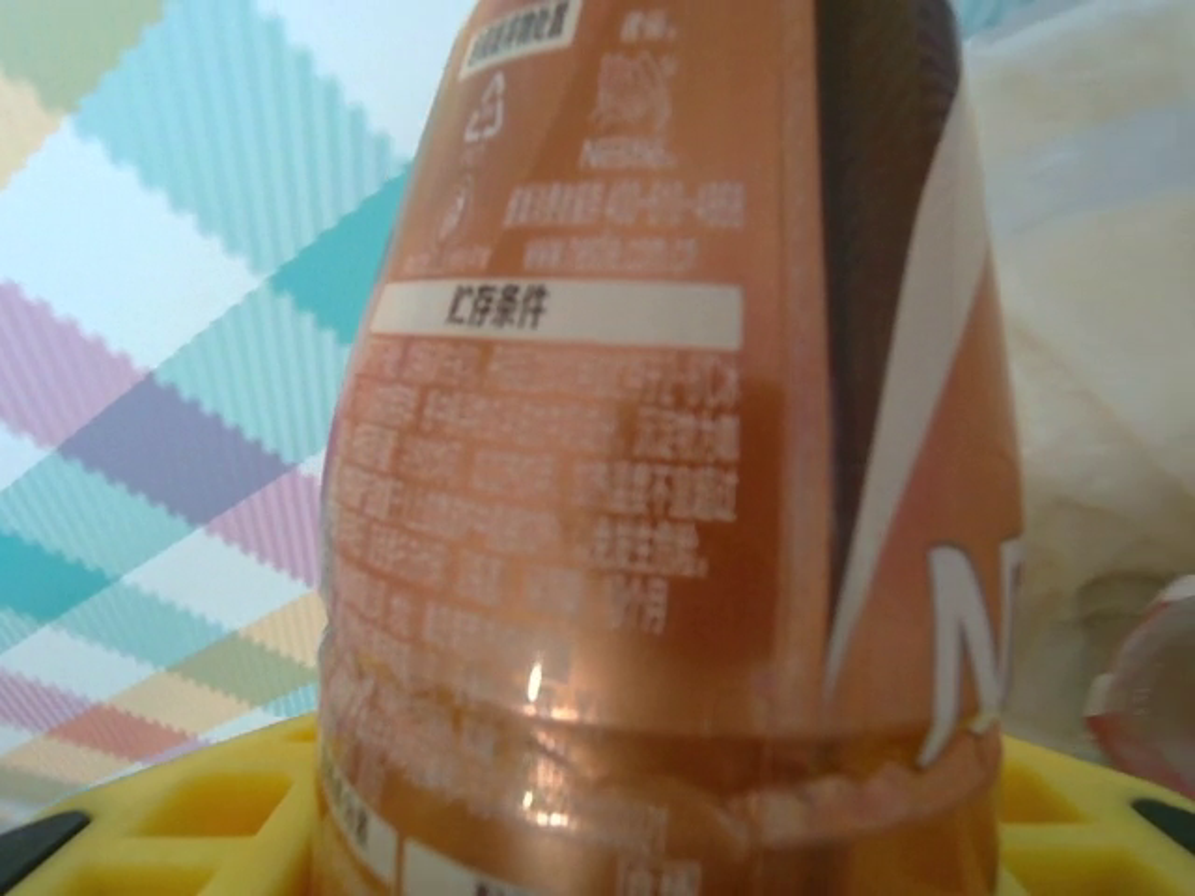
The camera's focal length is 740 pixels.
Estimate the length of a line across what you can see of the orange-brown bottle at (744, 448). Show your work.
Physical span ≈ 6.3 cm
Opposite edges: (331, 448), (1014, 448)
Apparent span = 1014 - 331 = 683 px
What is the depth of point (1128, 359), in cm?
23.1
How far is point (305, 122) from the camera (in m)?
0.273
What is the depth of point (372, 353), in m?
0.069
